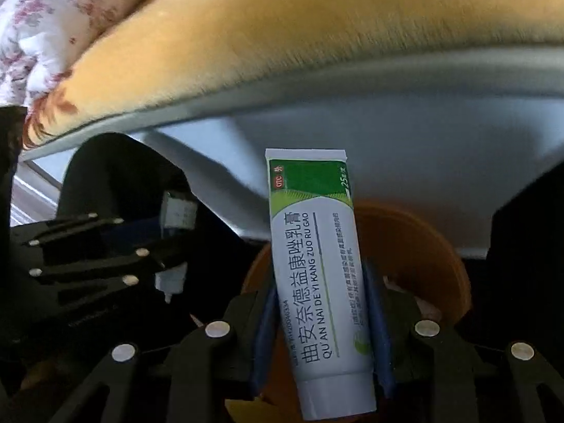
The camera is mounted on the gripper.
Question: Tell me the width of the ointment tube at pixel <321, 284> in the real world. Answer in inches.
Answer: It's about 1.2 inches across.

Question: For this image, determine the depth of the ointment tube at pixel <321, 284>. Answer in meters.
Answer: Somewhere near 0.105 meters.

